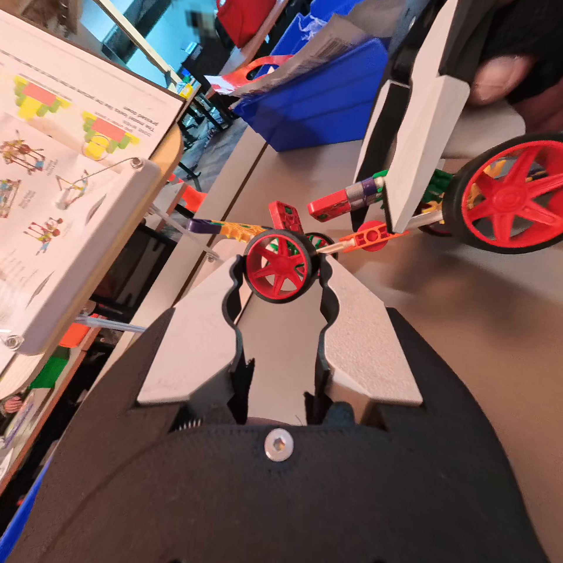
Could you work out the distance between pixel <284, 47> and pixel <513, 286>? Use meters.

~0.502 m

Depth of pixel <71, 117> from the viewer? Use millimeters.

I'd say 252 mm.

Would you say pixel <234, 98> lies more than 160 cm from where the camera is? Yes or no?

yes

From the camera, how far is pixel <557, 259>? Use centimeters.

The camera is 14.4 cm from pixel <557, 259>.

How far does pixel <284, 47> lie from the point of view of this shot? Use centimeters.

About 40.7 cm from the camera.

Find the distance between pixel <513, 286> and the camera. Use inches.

I'd estimate 6.0 in.

